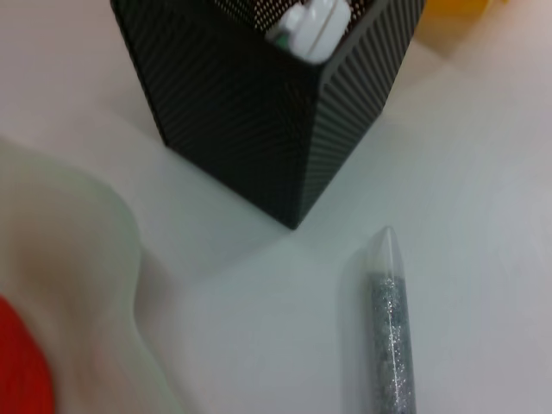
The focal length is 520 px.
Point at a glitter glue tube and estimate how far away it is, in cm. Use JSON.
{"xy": [393, 397], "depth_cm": 18.8}
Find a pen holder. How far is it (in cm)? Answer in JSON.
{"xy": [271, 121], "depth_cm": 15.3}
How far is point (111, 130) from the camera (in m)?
0.24
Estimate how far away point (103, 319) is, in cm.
16.5
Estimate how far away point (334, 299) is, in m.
0.21
